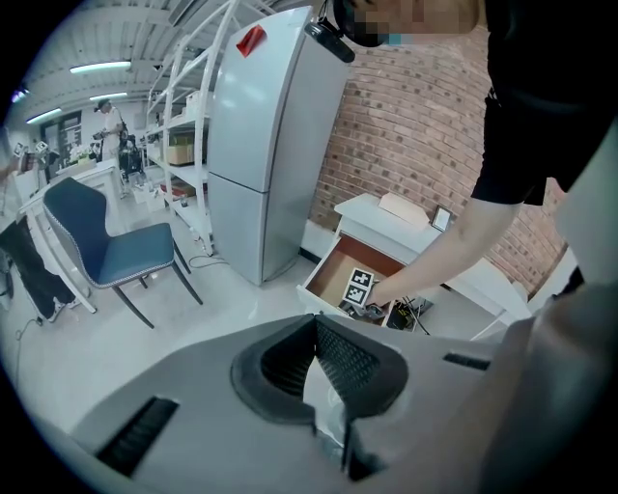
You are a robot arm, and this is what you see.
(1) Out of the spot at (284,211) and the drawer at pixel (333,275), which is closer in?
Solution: the drawer at pixel (333,275)
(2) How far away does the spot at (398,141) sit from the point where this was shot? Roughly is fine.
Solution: 28 inches
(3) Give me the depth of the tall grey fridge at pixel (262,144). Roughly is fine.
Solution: 19 inches
